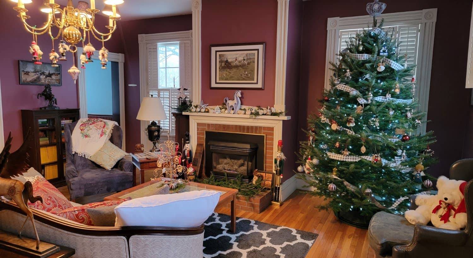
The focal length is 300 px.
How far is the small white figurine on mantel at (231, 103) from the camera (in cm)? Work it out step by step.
Edges: (235, 90), (235, 114)
Actual size ≈ 31.9 cm
Size in the image = 114 − 90 = 24 px
Distance from the camera = focal length × actual size / size in the image = 300 × 31.9 / 24 = 398.8 cm
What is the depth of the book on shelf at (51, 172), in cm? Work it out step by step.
Edges: (51, 164), (51, 179)
Actual size ≈ 22.9 cm
Size in the image = 179 − 164 = 15 px
Distance from the camera = focal length × actual size / size in the image = 300 × 22.9 / 15 = 458.0 cm
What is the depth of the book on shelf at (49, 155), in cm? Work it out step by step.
Edges: (48, 145), (48, 163)
Actual size ≈ 25.8 cm
Size in the image = 163 − 145 = 18 px
Distance from the camera = focal length × actual size / size in the image = 300 × 25.8 / 18 = 430.0 cm
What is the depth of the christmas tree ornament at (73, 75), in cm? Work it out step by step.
Edges: (68, 70), (75, 82)
Actual size ≈ 14.2 cm
Size in the image = √((75 − 68)² + (82 − 70)²) = 14 px
Distance from the camera = focal length × actual size / size in the image = 300 × 14.2 / 14 = 304.3 cm
